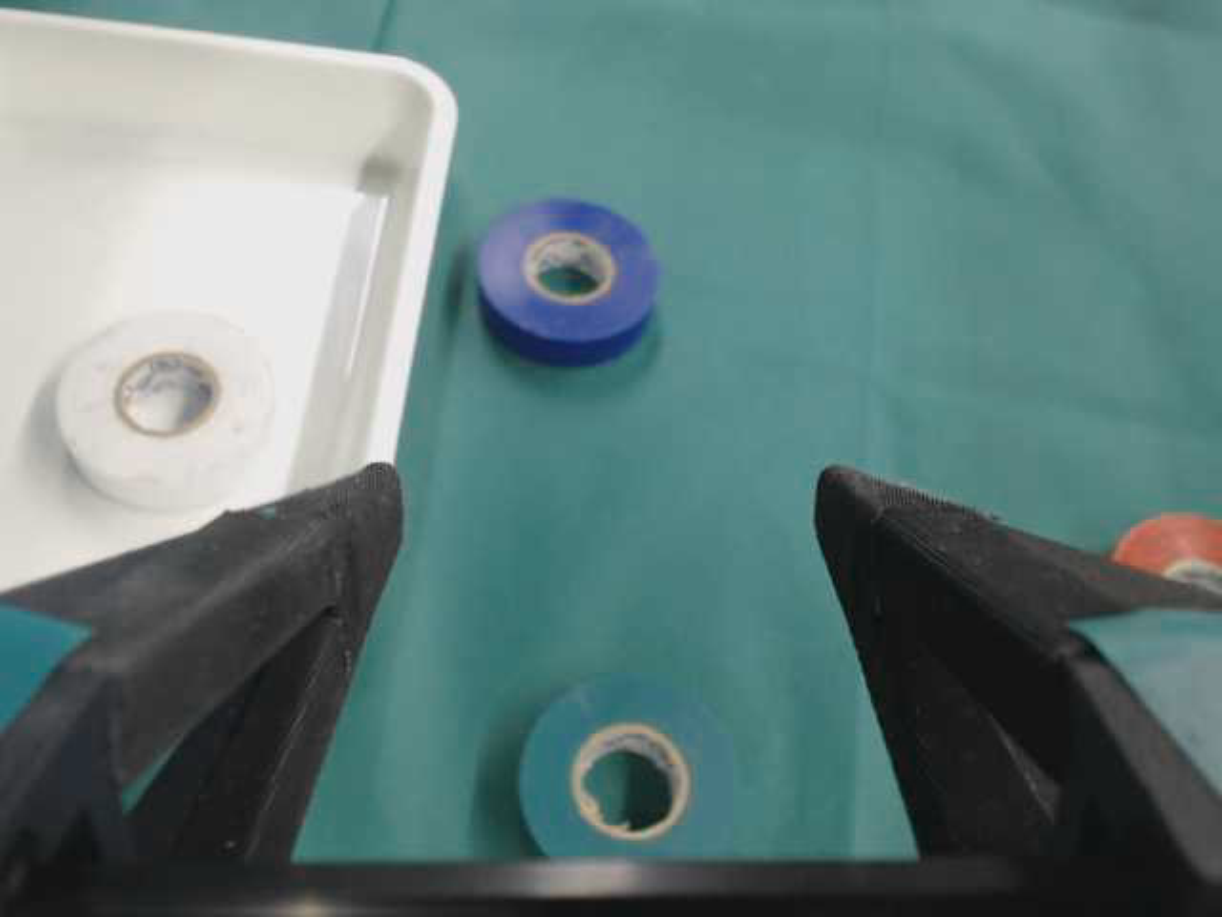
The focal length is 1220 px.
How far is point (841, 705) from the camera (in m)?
0.430
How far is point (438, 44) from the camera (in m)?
0.582
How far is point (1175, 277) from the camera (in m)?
0.557
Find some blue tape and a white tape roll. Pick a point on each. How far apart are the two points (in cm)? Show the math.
Blue tape: at (579, 329), depth ≈ 48.1 cm
White tape roll: at (167, 400), depth ≈ 45.7 cm
Gap in the image plane ≈ 15.8 cm
Depth gap = 48.1 - 45.7 = 2.4 cm
Total distance = √(gap in the image plane² + depth gap²) = √(15.8² + 2.4²) = 16.0 cm
